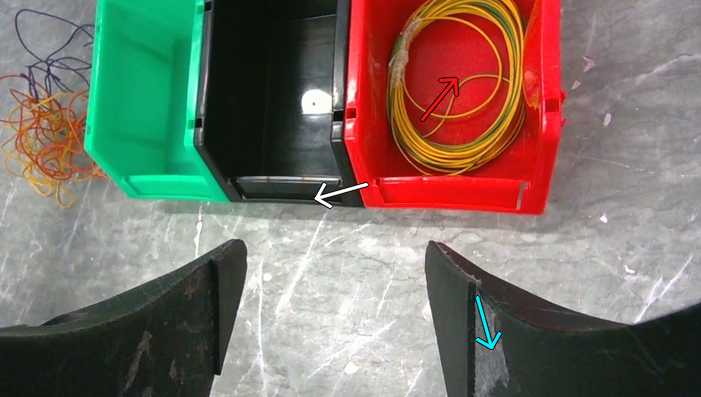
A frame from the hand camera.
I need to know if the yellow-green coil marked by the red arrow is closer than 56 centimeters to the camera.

yes

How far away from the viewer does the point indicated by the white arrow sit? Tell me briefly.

Estimated at 29.6 centimeters.

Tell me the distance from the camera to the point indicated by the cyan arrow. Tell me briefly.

8.0 centimeters or so.

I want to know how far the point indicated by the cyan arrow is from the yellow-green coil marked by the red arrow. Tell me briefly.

About 25.4 centimeters.

